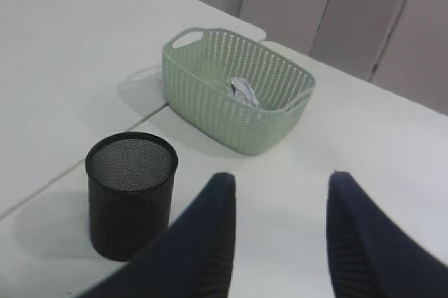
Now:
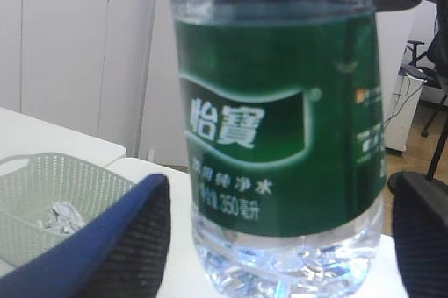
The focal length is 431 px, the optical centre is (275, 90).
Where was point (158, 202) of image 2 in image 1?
on the gripper
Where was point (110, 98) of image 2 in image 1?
out of view
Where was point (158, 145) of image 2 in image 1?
hidden
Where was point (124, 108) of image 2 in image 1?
out of view
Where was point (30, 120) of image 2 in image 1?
out of view
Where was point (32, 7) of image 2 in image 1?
out of view
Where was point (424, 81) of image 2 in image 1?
out of view
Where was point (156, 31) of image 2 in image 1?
out of view
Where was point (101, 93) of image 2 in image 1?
out of view
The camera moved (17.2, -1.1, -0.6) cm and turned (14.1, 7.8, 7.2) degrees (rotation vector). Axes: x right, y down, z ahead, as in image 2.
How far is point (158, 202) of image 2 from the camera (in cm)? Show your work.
Match in image 1: it moves with the camera, so can't triangulate
Depth by eye ≈ 10.7 cm
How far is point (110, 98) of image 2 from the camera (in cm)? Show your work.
Match in image 1: out of view, so can't triangulate
Depth by eye ≈ 177.6 cm
